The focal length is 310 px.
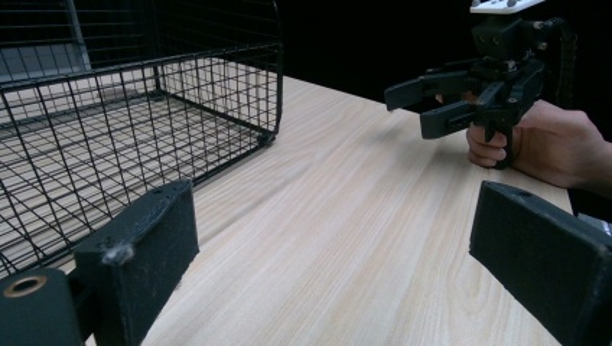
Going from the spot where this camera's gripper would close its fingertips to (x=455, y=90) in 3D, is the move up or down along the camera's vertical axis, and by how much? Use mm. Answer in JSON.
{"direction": "up", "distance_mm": 93}

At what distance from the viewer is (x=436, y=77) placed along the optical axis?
32.3 centimetres

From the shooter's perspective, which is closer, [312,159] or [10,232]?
[10,232]

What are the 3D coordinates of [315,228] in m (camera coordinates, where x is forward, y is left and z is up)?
(0.231, -0.007, -0.041)

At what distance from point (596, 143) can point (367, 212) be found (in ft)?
0.716

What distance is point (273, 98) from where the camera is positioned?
0.461m

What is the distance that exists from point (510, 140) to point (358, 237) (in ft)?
0.689

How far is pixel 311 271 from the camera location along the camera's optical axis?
7.77 inches

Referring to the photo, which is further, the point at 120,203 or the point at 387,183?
the point at 387,183

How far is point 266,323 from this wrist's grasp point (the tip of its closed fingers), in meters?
0.094

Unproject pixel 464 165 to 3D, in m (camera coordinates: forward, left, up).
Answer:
(0.340, -0.172, 0.009)

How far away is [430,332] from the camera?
0.169 metres

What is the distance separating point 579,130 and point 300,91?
35.1 cm

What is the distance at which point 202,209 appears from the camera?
237 mm

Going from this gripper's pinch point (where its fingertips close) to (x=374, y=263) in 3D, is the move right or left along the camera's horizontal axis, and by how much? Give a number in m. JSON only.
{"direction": "right", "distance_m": 0.036}

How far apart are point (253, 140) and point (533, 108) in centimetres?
26.4

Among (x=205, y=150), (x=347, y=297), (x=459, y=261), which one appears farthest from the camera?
(x=205, y=150)

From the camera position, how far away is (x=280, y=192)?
0.871 feet

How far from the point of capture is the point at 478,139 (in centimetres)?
32.4

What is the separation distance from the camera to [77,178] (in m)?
0.252

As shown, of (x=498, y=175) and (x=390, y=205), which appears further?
(x=498, y=175)

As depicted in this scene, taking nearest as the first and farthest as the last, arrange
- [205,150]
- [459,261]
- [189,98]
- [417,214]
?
[459,261]
[417,214]
[205,150]
[189,98]

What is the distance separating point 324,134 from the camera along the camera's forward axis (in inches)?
14.60

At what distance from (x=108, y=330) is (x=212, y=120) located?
330 millimetres

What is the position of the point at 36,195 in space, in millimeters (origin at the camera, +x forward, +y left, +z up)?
(226, 196, -16)

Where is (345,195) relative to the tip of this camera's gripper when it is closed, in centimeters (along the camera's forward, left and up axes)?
(15.7, -2.4, -1.2)

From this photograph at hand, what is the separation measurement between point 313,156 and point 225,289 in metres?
0.176
